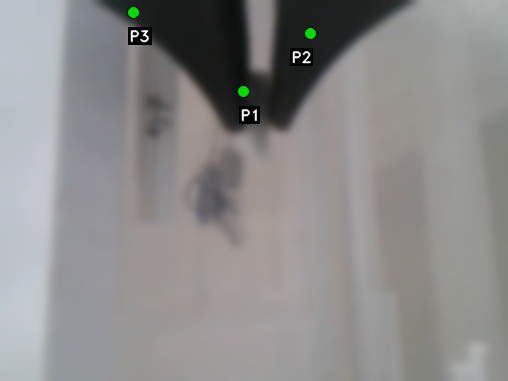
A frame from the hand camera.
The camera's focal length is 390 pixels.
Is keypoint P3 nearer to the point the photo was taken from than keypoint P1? yes
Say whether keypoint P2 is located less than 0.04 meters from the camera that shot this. no
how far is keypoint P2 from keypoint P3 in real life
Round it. 0.03 meters
